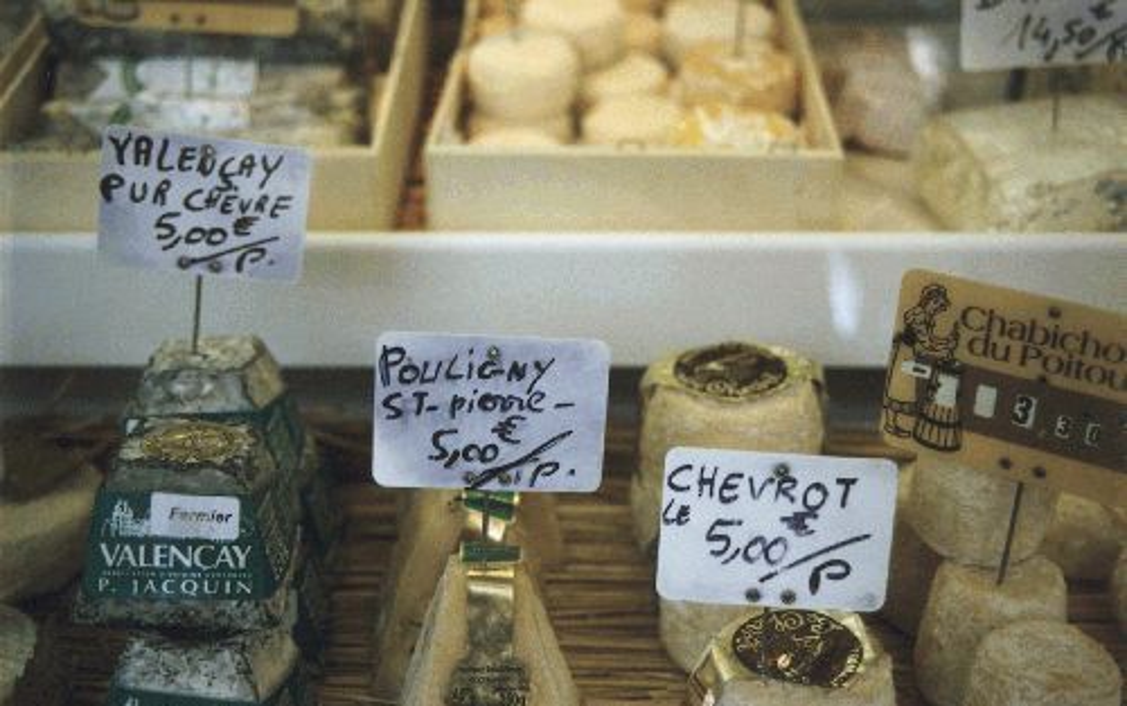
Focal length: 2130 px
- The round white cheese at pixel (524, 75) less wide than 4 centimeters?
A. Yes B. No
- B. No
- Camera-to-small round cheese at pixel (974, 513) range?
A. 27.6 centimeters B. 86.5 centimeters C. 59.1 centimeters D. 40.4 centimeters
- B. 86.5 centimeters
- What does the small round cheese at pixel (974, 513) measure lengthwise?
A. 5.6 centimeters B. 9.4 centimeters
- A. 5.6 centimeters
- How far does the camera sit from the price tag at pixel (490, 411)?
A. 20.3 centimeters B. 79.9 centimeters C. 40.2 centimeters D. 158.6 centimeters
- B. 79.9 centimeters
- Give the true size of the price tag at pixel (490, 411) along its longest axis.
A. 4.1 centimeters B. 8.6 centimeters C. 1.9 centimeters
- B. 8.6 centimeters
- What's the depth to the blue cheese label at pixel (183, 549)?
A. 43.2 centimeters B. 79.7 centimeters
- B. 79.7 centimeters
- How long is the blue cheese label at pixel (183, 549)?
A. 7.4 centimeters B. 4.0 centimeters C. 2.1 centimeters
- A. 7.4 centimeters
